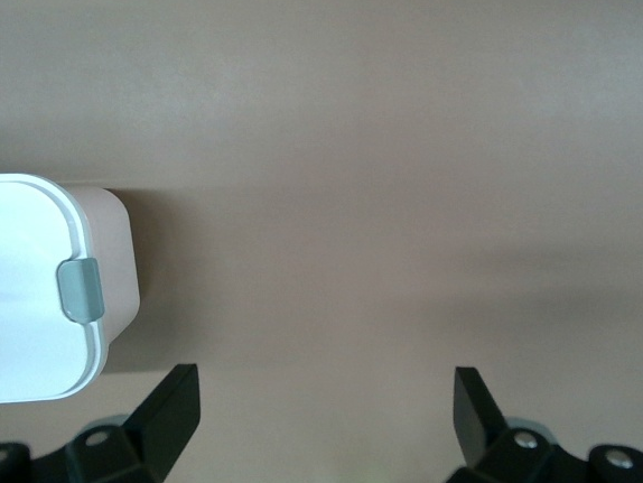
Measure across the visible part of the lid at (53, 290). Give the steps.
Actual size ≈ 22.5 cm
Edges: (53, 183), (53, 398)
Size in the image = 398 − 183 = 215 px
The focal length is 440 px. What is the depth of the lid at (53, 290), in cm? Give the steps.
Depth = focal length × actual size / size in the image = 440 × 22.5 / 215 = 46.0 cm
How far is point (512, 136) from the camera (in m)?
0.56
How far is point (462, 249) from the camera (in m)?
0.59
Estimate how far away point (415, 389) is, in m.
0.62
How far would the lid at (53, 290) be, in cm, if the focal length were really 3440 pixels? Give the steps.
Depth = focal length × actual size / size in the image = 3440 × 22.5 / 215 = 360.0 cm
